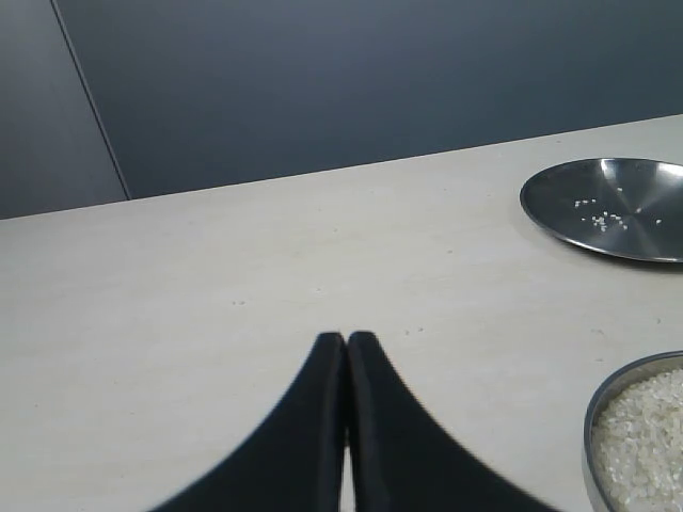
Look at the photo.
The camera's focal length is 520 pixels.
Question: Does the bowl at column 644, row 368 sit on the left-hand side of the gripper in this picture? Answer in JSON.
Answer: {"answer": false}

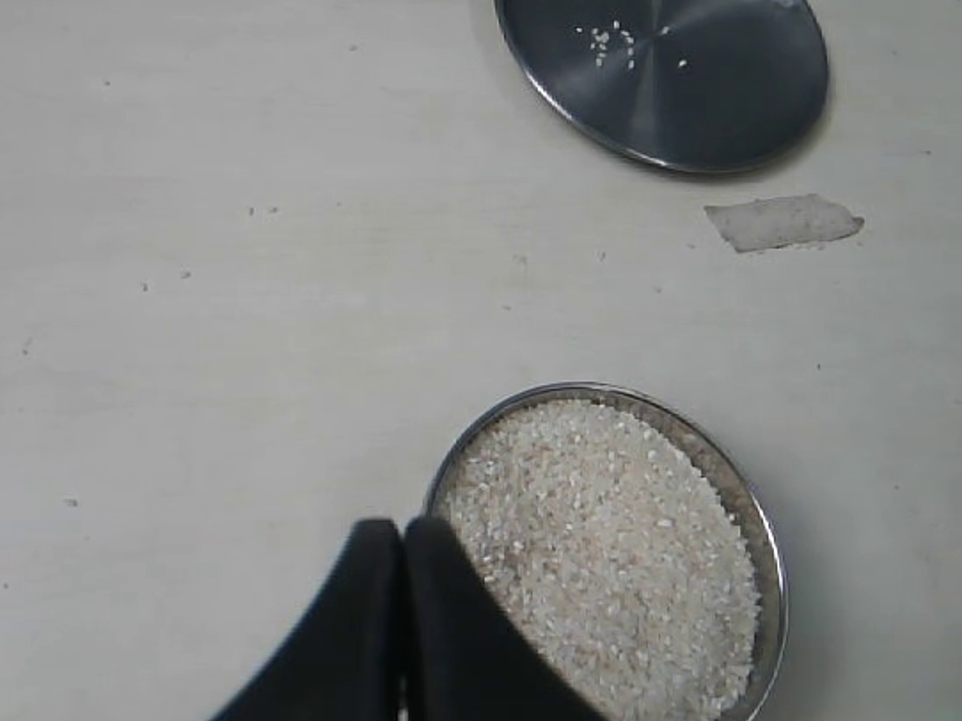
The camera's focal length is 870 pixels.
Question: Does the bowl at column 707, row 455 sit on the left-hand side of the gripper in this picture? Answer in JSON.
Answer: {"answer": false}

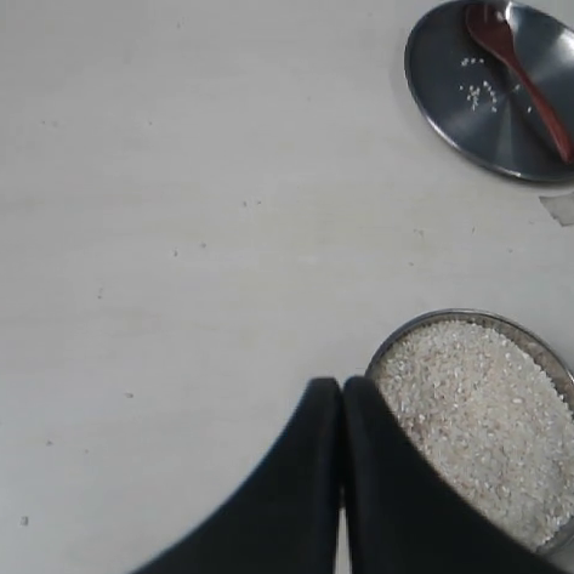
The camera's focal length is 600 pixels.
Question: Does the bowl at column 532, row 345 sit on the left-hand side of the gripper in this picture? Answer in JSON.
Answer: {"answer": false}

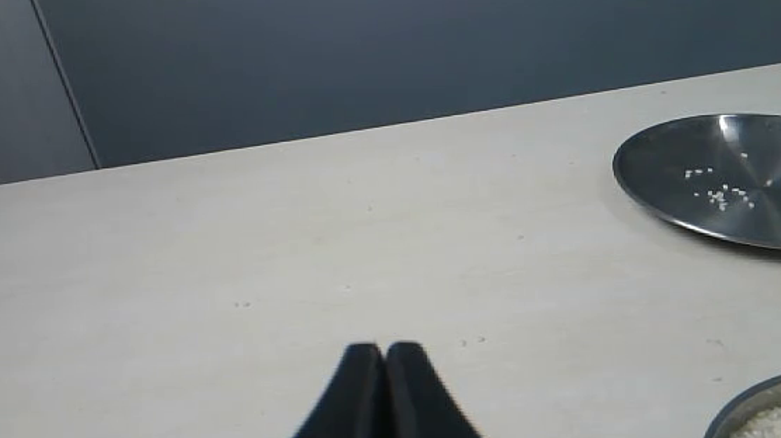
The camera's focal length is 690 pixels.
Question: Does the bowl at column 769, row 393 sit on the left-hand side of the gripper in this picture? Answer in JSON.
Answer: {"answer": false}

